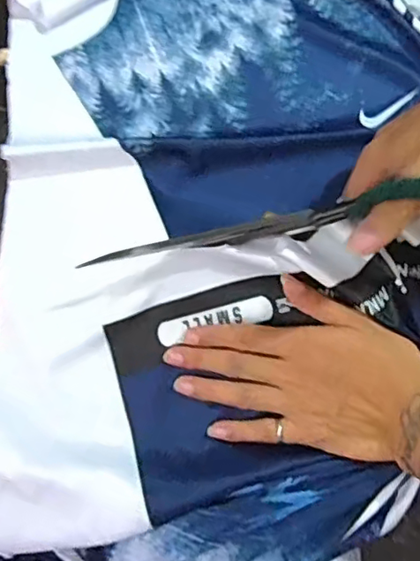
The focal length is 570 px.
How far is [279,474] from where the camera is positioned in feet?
1.538

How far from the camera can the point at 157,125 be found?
0.485 m

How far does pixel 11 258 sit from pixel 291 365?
24.6 centimetres

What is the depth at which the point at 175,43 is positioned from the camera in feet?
1.596

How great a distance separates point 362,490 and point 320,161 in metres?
0.250

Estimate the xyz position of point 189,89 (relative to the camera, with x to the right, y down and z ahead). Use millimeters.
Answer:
(-18, -172, 486)

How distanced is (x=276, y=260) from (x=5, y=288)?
8.92 inches

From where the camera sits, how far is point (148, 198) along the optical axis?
19.03 inches

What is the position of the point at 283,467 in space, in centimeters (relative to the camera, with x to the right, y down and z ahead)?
(5.4, 13.3, 46.9)

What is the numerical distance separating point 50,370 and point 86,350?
3.2cm

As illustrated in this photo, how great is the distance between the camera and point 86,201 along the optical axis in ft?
1.594

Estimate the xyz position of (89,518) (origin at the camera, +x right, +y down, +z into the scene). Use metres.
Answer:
(-0.090, 0.168, 0.463)

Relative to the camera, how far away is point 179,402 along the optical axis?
472 mm

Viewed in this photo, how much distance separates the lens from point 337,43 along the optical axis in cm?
48.5

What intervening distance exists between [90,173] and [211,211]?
11.1 centimetres

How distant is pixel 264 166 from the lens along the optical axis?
47.6 cm

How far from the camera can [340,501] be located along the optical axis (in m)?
0.468

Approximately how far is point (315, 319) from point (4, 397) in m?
0.253
